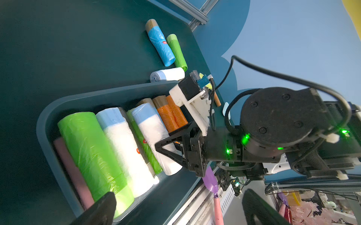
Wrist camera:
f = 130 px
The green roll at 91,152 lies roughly 137 mm from the fingertips.
